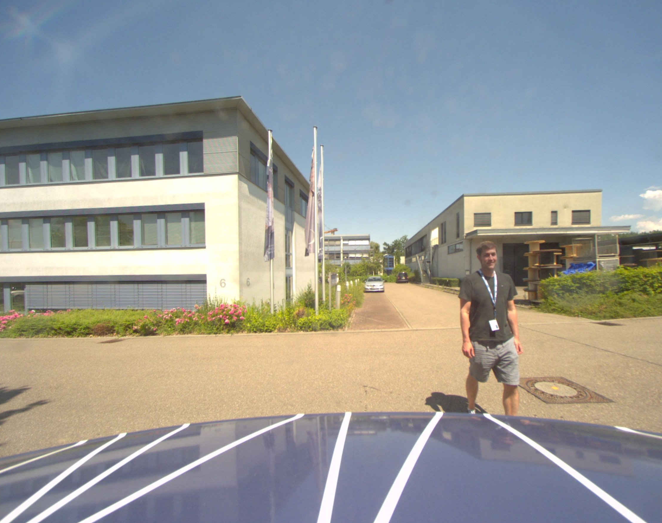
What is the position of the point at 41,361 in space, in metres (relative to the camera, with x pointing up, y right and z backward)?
(-2.43, -6.96, -6.87)

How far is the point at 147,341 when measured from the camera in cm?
860

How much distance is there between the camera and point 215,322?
27.2 ft

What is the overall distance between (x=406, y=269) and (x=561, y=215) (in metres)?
30.4

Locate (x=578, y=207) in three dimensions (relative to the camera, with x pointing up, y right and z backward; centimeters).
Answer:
(506, 2337, -2423)

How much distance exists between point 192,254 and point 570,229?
28145 mm

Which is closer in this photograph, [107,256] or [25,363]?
[25,363]

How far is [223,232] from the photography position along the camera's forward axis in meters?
12.4

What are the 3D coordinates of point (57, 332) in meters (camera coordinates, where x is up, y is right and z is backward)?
(-2.32, -8.81, -9.23)

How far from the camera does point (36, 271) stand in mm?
14334

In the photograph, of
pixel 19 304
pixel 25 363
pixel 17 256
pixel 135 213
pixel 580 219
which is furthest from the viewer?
pixel 580 219

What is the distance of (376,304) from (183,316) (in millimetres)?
9214

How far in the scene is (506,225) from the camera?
82.5ft

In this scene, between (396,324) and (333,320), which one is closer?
(333,320)

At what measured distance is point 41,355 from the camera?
292 inches

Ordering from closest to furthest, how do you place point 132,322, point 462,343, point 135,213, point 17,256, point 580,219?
1. point 462,343
2. point 132,322
3. point 135,213
4. point 17,256
5. point 580,219

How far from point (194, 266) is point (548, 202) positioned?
98.2 feet

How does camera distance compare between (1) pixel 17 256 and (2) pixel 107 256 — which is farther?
(1) pixel 17 256

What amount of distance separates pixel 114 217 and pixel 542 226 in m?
32.5

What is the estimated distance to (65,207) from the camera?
46.2 ft

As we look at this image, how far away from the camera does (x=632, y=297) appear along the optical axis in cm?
873

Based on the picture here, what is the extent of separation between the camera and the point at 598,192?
78.9 ft

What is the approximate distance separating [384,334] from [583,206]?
2869 centimetres
